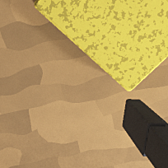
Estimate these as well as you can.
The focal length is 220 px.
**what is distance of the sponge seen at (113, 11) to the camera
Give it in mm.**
173mm or so.

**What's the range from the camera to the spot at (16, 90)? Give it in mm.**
Its depth is about 221mm.

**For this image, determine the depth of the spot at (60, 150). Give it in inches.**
10.1in.

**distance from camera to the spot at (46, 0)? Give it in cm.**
The camera is 16.1cm from the spot at (46, 0).

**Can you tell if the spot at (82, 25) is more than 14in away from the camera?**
No

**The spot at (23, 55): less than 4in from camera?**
No

